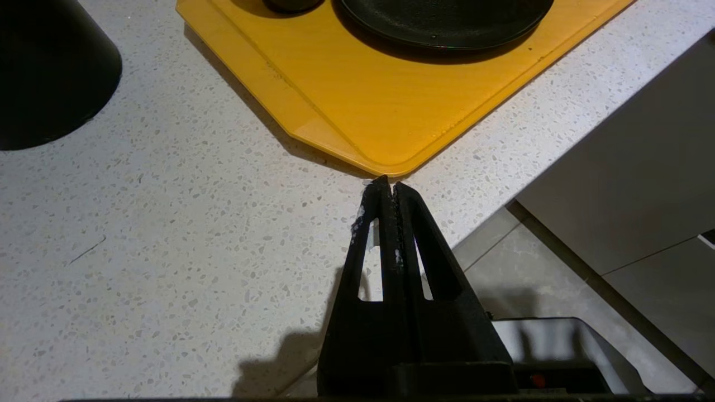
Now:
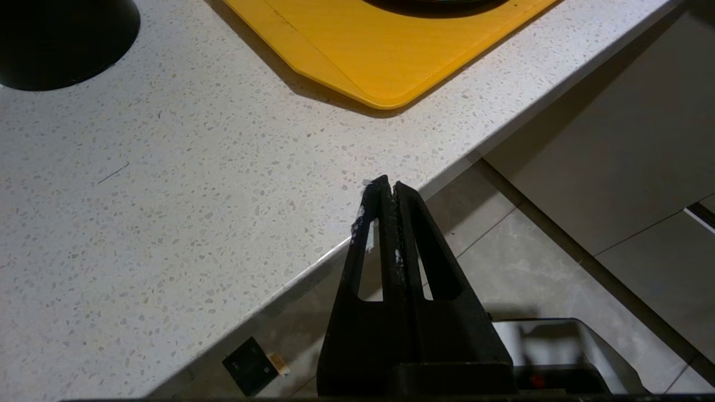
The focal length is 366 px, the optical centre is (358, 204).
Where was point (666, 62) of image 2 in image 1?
[681, 88]
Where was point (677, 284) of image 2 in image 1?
[689, 308]
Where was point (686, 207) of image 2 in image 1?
[700, 234]
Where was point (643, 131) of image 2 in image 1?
[655, 155]
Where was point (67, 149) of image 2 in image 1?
[38, 220]
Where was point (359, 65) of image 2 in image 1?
[360, 120]
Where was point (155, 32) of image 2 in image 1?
[137, 80]
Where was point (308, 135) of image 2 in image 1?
[304, 204]
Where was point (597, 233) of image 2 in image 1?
[604, 253]
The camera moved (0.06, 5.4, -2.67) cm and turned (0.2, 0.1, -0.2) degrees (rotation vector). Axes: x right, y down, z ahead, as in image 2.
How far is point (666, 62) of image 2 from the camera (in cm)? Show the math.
In image 1: (681, 88)
Lens distortion: small
With the camera's turn undone = (681, 88) rotated by (-0.2, -0.1, 0.2) degrees = (680, 91)
Shift in y = 91 - 62 = 29 px
Pixels from centre = 91 - 204 = -113 px
Depth = (focal length * move down - pixels from centre * move ahead) / shift = (366 * 5.4 - (-113) * (-2.67)) / 29 = (1976.4 - 301.71) / 29 = 1674.69 / 29 = 57.7 cm
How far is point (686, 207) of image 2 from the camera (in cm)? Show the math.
In image 1: (700, 234)
Lens distortion: small
With the camera's turn undone = (700, 234) rotated by (-0.2, -0.1, 0.2) degrees = (699, 236)
Shift in y = 236 - 207 = 29 px
Pixels from centre = 236 - 204 = 32 px
Depth = (focal length * move down - pixels from centre * move ahead) / shift = (366 * 5.4 - 32 * (-2.67)) / 29 = (1976.4 - (-85.44)) / 29 = 2061.84 / 29 = 71.1 cm
